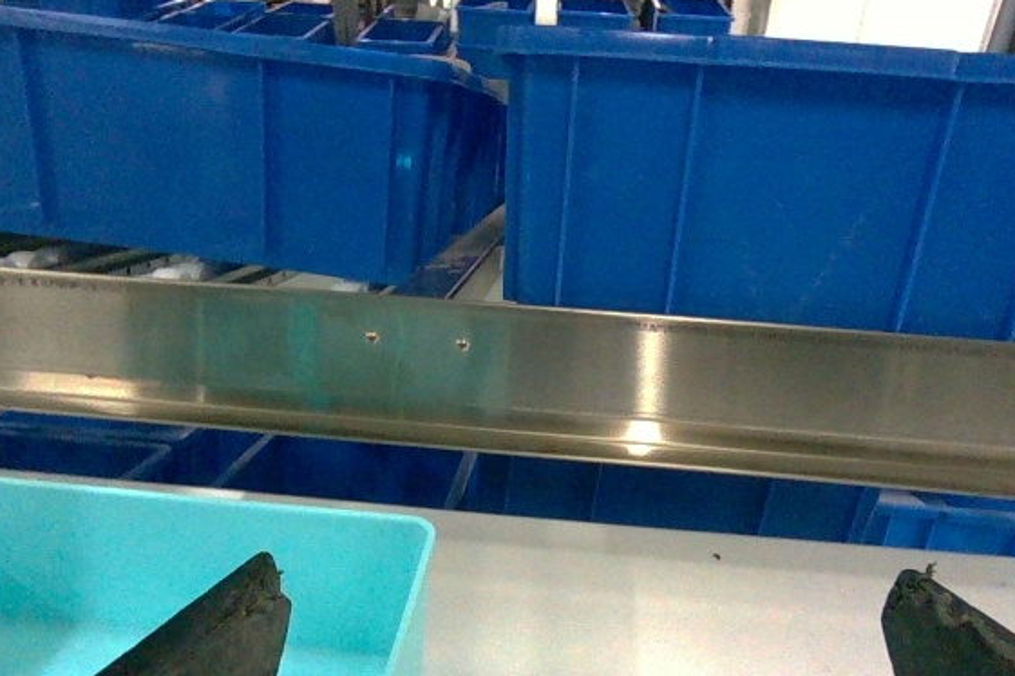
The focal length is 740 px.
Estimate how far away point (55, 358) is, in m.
0.485
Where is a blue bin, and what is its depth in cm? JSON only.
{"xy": [844, 185], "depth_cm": 41.1}
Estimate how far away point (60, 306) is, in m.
0.468
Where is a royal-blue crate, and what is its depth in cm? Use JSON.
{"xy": [346, 203], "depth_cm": 57.9}
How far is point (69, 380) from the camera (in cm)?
49.0
